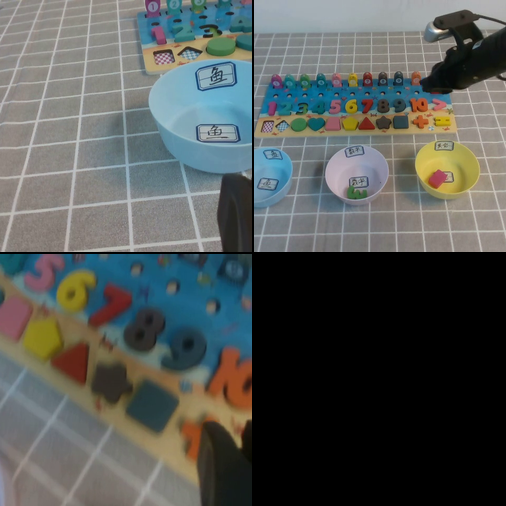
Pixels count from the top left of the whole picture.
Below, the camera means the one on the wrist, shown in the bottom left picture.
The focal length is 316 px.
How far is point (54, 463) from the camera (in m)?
0.27
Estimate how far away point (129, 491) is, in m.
0.25
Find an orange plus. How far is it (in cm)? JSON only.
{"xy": [190, 435], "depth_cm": 24.9}
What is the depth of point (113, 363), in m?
0.28
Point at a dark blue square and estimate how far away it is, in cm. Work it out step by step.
Location: (152, 403)
Edges: (132, 394), (170, 416)
Size in the image = √((170 - 132)² + (416 - 394)²) = 44 px
True size ≈ 3.6 cm
Depth = focal length · true size / size in the image = 316 · 3.6 / 44 = 25.9 cm
